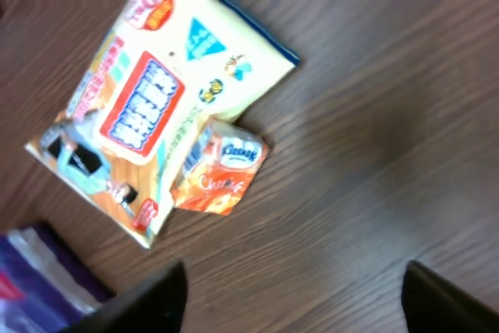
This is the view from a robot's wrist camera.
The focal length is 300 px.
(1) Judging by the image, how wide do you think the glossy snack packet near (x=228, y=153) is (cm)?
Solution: Something like 5 cm.
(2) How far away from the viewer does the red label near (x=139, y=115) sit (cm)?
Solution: I'd say 25 cm.
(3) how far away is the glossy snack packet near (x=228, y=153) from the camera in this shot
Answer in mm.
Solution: About 225 mm.
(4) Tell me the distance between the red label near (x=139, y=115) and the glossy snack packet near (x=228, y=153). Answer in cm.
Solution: Straight line: 9 cm.
